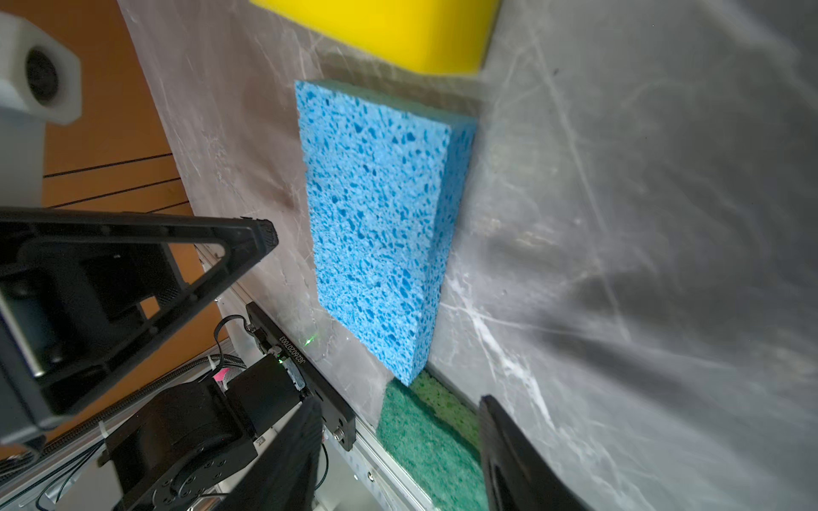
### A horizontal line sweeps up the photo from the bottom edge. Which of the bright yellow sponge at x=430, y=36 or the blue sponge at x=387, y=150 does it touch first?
the blue sponge

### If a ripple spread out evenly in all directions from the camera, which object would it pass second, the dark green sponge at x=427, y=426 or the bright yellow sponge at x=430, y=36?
the dark green sponge

